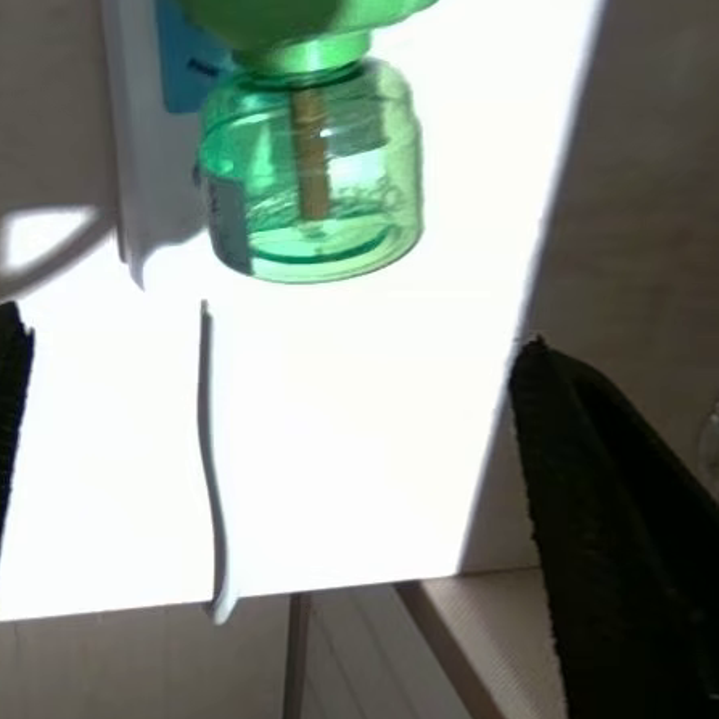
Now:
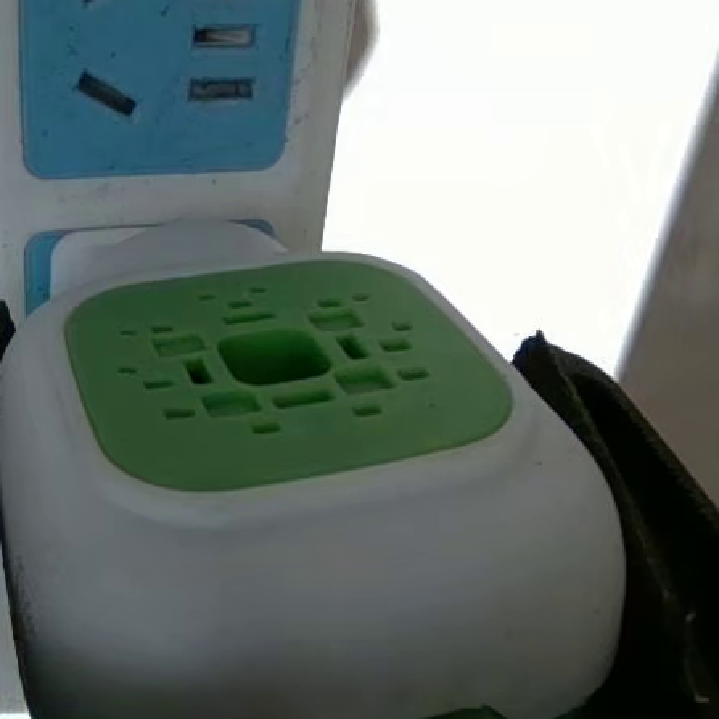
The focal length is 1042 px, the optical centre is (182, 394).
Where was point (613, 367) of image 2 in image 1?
out of view
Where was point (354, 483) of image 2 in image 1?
out of view
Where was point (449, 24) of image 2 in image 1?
out of view
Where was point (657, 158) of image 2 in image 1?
out of view
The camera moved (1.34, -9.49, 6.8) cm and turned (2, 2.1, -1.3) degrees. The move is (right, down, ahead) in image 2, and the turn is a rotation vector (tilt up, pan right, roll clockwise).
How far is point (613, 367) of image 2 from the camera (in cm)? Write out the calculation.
In image 1: out of view, so can't triangulate
Depth ≈ 22.8 cm
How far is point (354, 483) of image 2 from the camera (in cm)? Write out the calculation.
In image 1: out of view, so can't triangulate
Depth ≈ 8.2 cm
